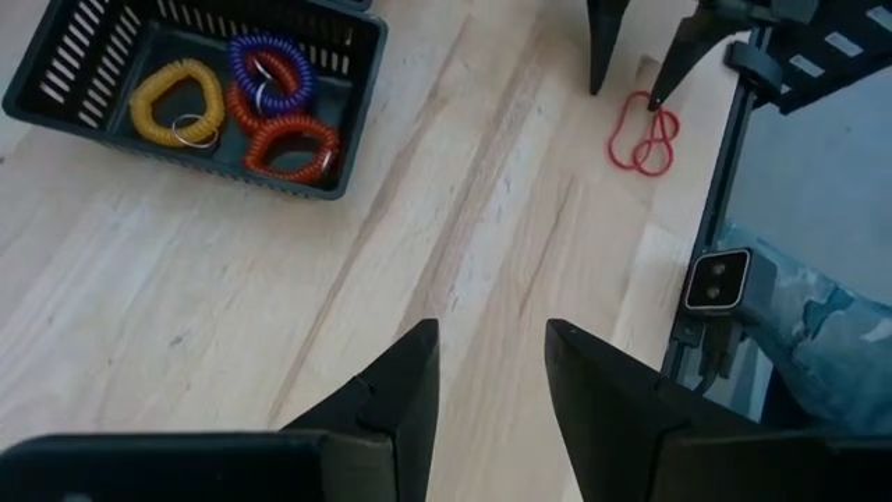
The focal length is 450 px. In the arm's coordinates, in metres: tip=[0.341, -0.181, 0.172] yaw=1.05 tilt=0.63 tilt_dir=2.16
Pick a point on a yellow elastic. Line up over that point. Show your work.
Yellow elastic: pixel (184, 69)
Where the gripper would land: (377, 345)
Gap right in the image: about -0.121 m
Gap up in the image: about 0.160 m
Image right, in the arm's axes = (cos(yaw), sin(yaw)) = (cos(1.05), sin(1.05)) = (0.498, 0.867)
Image up, in the arm's axes = (-sin(yaw), cos(yaw)) = (-0.867, 0.498)
Move = gap right * image right + gap up * image up = -0.121 * (0.498, 0.867) + 0.160 * (-0.867, 0.498) = (-0.199, -0.025) m
New position = tip + move = (0.341, -0.181) + (-0.199, -0.025) = (0.142, -0.206) m
Length of the move = sqrt((-0.199)^2 + (-0.025)^2) = 0.201 m
Lined up before moving (within 0.02 m)? 0.201 >= 0.02, so no
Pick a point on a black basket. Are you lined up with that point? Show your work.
Black basket: pixel (106, 41)
Where the gripper would land: (377, 345)
Gap right in the image: about -0.157 m
Gap up in the image: about 0.163 m
Image right, in the arm's axes = (cos(yaw), sin(yaw)) = (cos(1.05), sin(1.05)) = (0.498, 0.867)
Image up, in the arm's axes = (-sin(yaw), cos(yaw)) = (-0.867, 0.498)
Move = gap right * image right + gap up * image up = -0.157 * (0.498, 0.867) + 0.163 * (-0.867, 0.498) = (-0.220, -0.055) m
New position = tip + move = (0.341, -0.181) + (-0.220, -0.055) = (0.121, -0.236) m
Length of the move = sqrt((-0.220)^2 + (-0.055)^2) = 0.227 m
Lined up (within 0.02 m)? 0.227 >= 0.02, so no
